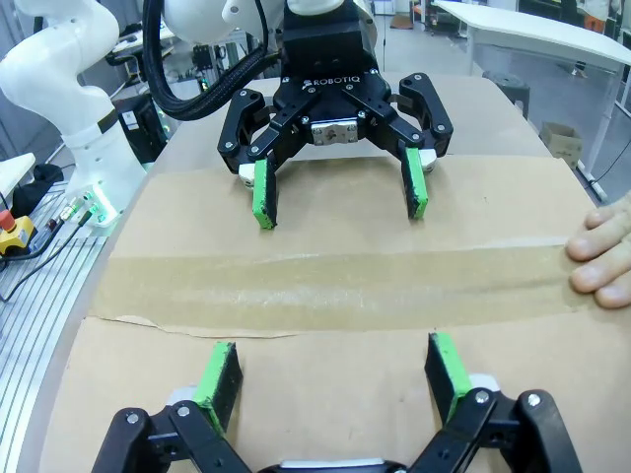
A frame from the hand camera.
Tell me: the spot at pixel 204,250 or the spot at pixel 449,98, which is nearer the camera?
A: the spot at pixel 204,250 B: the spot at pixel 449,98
A: the spot at pixel 204,250
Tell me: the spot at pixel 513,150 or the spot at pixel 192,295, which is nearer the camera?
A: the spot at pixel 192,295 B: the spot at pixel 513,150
A: the spot at pixel 192,295
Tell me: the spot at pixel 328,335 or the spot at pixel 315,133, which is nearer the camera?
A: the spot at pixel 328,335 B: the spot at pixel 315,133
A: the spot at pixel 328,335
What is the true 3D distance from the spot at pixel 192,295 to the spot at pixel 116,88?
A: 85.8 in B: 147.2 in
B: 147.2 in
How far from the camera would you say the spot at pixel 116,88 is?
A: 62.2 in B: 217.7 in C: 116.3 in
C: 116.3 in
